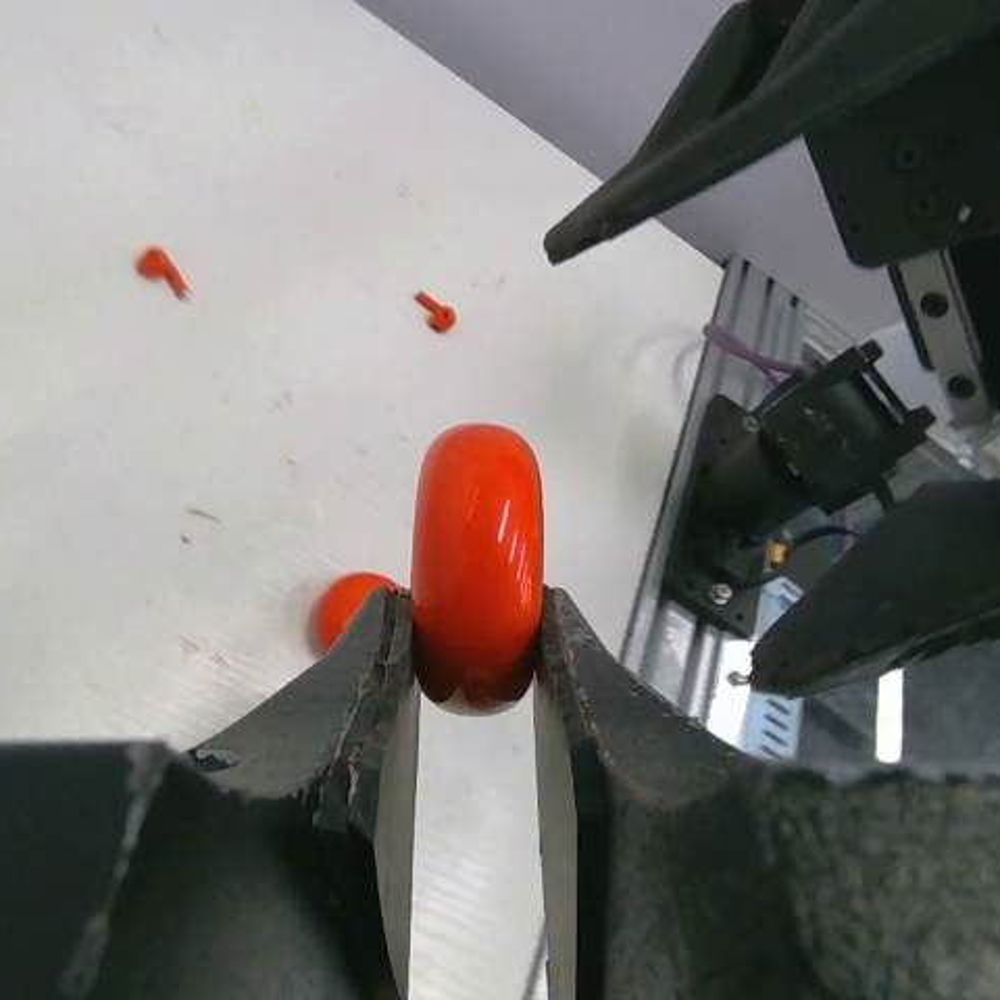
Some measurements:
Q1. Tell me the width of the red disc at pixel (476, 584) in the real world.
A1. 20mm

Q2. Quick one: depth of the red disc at pixel (476, 584)?
A2. 120mm

Q3. How long is the red disc at pixel (476, 584), measured along its longest visible side?
A3. 46mm

